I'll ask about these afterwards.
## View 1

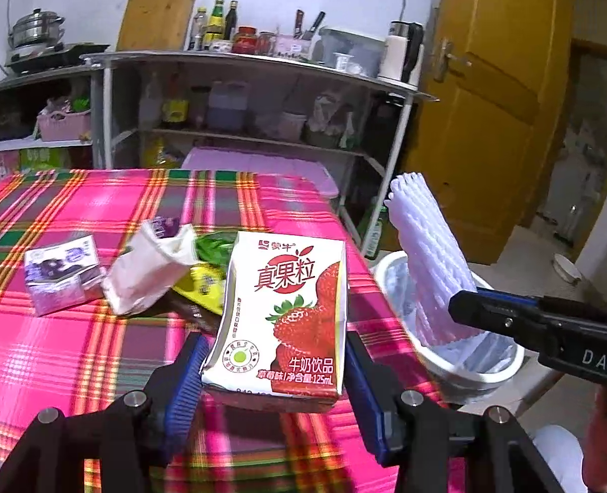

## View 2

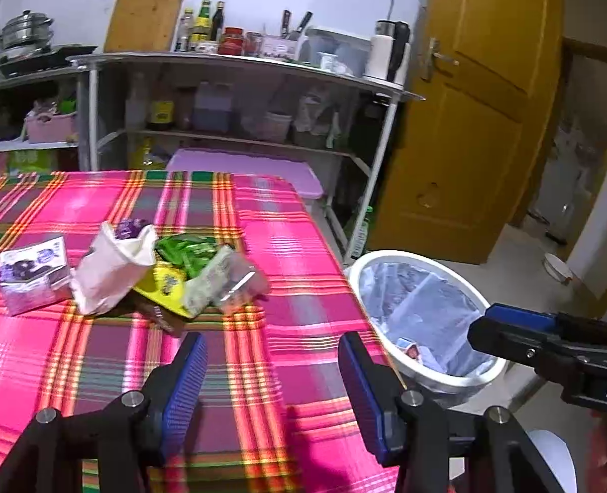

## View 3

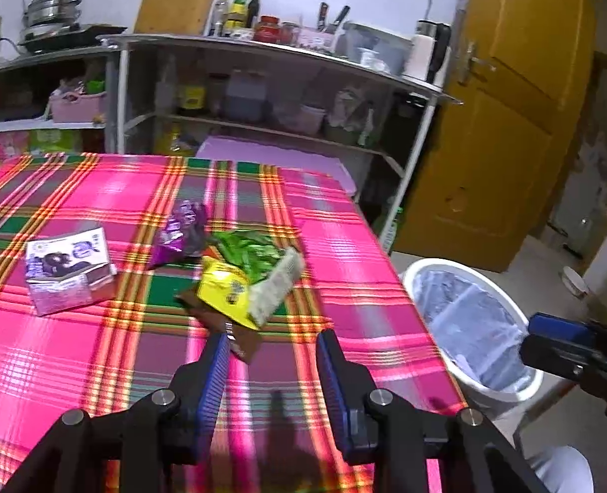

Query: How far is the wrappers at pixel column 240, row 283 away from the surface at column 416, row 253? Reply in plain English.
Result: The Euclidean distance from the wrappers at pixel column 240, row 283 to the surface at column 416, row 253 measures 129 cm.
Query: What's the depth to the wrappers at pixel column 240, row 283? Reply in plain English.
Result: Looking through the camera, the wrappers at pixel column 240, row 283 are about 22 cm away.
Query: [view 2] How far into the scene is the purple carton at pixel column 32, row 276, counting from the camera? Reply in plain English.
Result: The photo places the purple carton at pixel column 32, row 276 at a depth of 18 cm.
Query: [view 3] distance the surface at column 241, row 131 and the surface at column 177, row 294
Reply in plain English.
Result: The segment joining the surface at column 241, row 131 and the surface at column 177, row 294 has a length of 111 cm.
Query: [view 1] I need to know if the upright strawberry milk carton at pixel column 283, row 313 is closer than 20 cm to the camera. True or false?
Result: true
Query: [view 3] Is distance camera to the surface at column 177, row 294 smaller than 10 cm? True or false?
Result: false
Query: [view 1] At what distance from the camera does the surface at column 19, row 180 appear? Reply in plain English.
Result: The z-distance from the camera to the surface at column 19, row 180 is 36 cm.
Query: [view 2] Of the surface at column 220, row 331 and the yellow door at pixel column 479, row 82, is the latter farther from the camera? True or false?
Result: true
